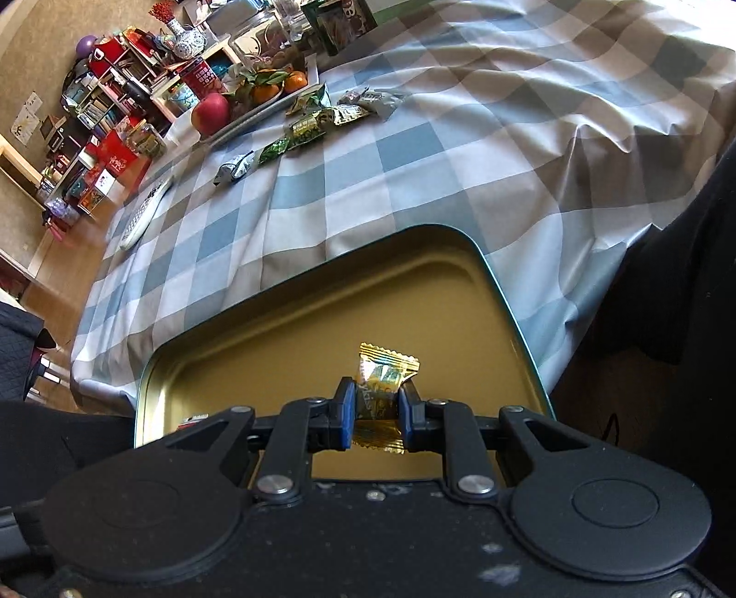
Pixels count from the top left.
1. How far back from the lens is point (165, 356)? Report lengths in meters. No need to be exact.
0.27
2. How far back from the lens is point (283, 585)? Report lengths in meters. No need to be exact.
0.03
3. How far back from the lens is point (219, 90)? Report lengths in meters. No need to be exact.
0.68
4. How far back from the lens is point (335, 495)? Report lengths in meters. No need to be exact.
0.05
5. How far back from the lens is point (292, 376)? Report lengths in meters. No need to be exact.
0.24
